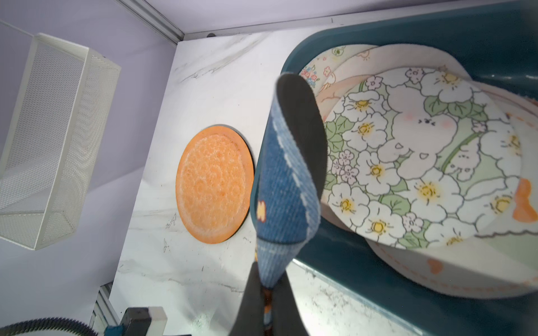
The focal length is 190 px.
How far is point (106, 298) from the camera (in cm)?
53.6
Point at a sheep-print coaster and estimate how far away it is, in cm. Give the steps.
Pixel: (424, 147)
Edge pixels: (422, 68), (422, 247)
Size in pixels = 247 − 68 = 179 px
Real size ≈ 17.7 cm
Distance from the camera = focal length × real size ÷ size in pixels = 190 × 17.7 ÷ 179 = 18.8 cm
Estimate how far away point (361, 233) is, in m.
0.221
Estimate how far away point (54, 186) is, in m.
0.305
